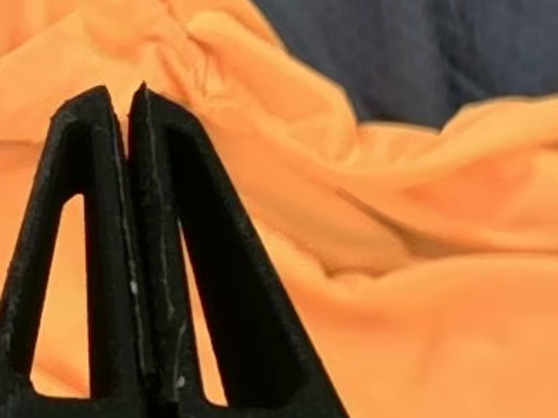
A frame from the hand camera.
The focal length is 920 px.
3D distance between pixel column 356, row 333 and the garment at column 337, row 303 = 0.6 inches
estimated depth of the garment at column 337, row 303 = 13.8 inches
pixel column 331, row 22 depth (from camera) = 15.1 inches
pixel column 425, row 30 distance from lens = 15.0 inches
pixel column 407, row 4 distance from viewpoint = 15.1 inches
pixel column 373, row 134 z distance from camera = 14.3 inches
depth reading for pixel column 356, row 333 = 14.0 inches
